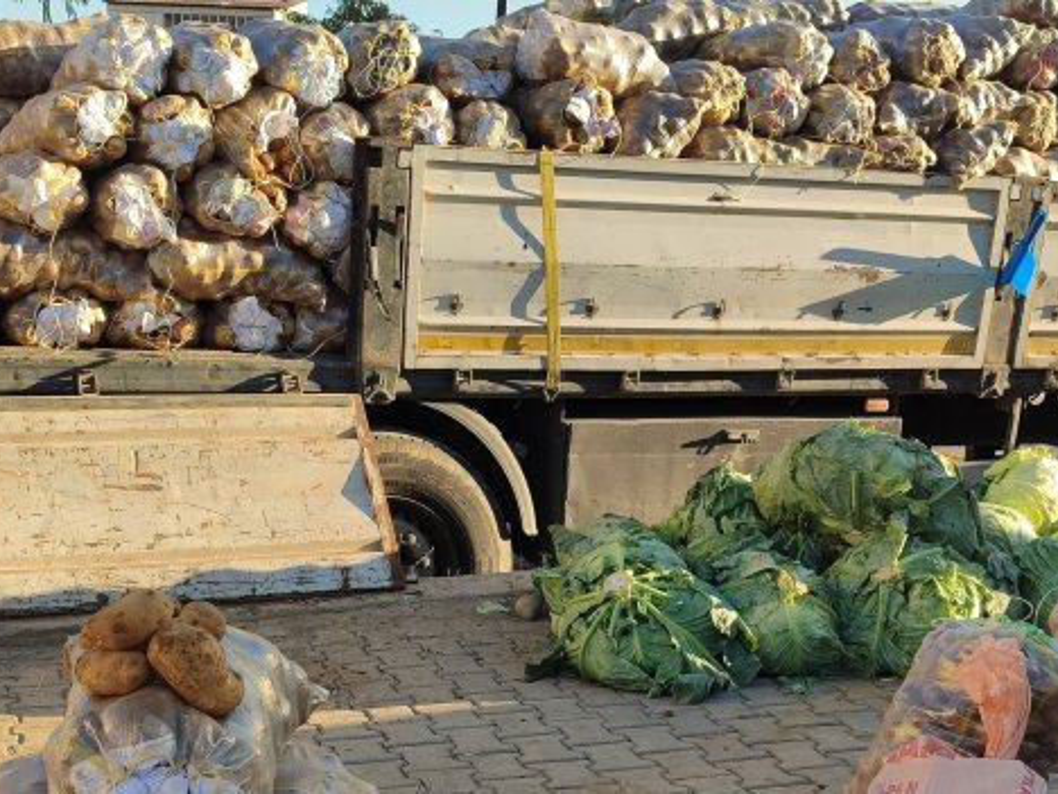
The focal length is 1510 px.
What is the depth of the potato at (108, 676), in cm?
338.3
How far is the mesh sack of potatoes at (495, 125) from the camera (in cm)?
694.9
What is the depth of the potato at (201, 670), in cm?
337.7
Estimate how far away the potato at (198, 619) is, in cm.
367.2
